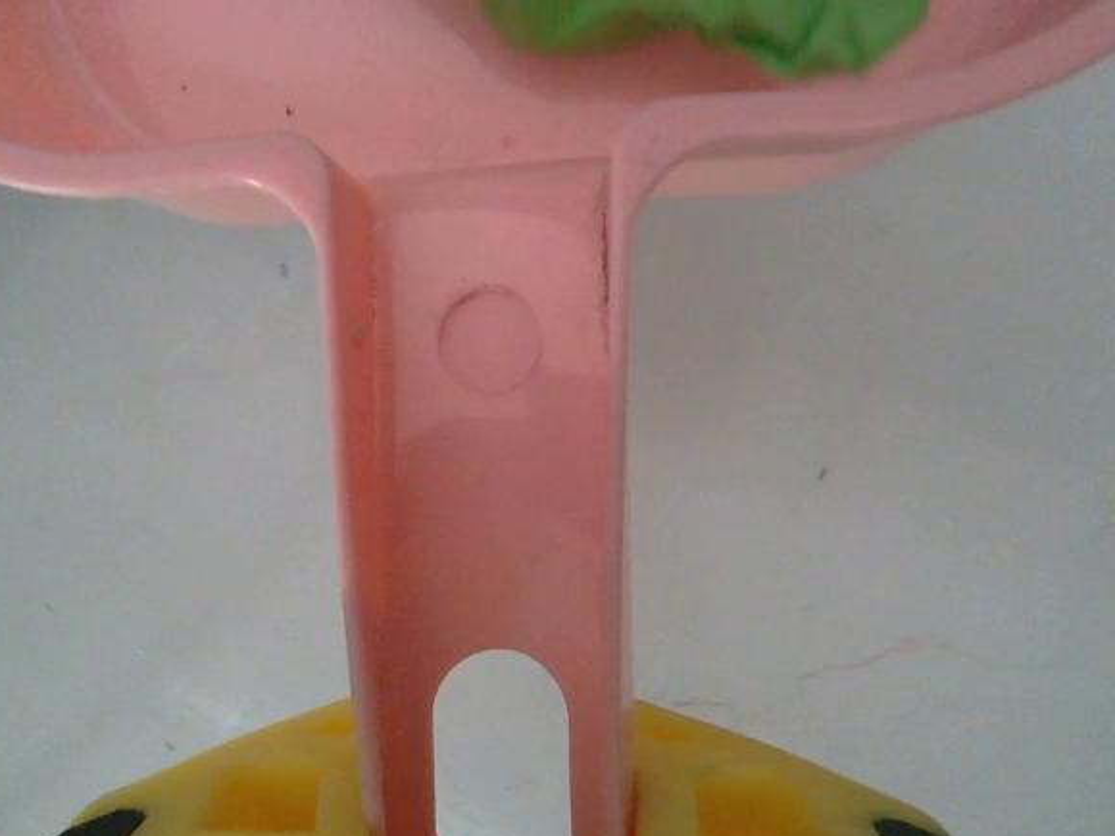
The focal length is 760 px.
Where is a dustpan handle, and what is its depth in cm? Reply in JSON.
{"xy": [481, 325], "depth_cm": 7.0}
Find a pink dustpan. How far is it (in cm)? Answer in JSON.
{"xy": [468, 177], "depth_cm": 6.9}
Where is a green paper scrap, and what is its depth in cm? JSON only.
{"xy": [796, 37], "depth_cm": 9.0}
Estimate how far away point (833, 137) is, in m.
0.061
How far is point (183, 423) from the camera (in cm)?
23.8
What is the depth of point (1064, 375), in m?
0.196
